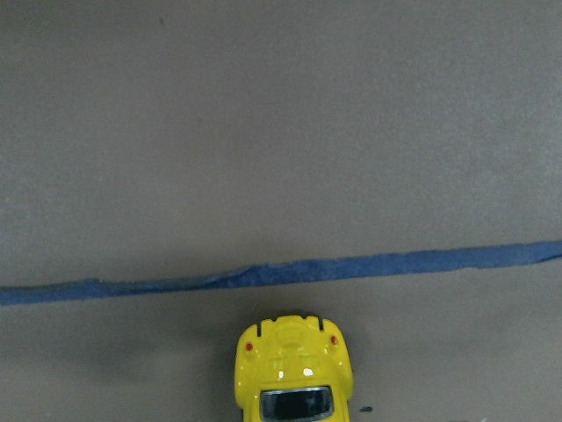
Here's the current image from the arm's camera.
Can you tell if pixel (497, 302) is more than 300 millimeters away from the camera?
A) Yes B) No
B
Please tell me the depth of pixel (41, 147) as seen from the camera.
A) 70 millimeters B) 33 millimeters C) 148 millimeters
C
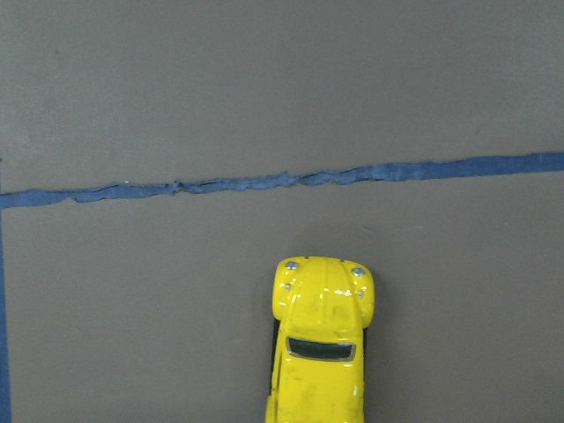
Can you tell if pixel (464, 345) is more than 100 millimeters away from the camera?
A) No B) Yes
B
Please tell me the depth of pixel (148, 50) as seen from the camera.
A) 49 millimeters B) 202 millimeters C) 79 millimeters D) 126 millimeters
B
